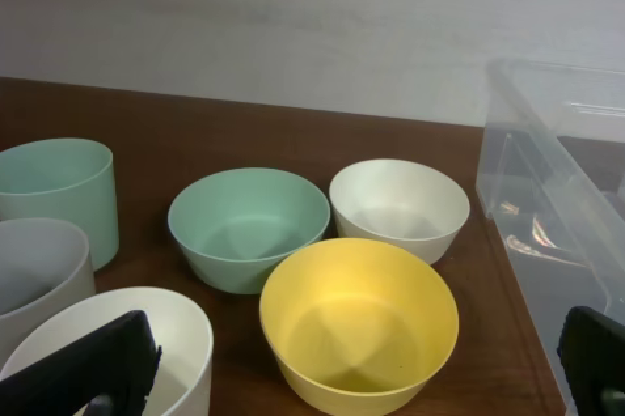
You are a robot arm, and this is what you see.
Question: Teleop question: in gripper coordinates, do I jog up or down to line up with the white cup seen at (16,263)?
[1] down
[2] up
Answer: [1]

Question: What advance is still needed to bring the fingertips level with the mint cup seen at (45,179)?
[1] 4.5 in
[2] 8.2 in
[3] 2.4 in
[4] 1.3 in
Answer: [2]

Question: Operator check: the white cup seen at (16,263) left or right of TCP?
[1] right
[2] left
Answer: [2]

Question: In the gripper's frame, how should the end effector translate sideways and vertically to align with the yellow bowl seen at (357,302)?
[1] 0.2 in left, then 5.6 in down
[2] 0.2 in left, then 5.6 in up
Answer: [1]

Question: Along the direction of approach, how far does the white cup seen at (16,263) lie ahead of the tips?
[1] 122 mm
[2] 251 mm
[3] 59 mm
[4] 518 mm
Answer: [1]

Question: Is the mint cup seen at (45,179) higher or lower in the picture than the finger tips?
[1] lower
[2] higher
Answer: [2]

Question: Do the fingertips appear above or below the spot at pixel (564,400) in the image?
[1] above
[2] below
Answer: [1]

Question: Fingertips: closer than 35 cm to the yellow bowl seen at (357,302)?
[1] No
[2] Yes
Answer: [2]

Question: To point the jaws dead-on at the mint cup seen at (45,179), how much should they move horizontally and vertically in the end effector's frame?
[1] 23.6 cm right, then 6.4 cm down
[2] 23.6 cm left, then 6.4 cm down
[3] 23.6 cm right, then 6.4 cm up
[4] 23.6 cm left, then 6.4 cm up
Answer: [2]

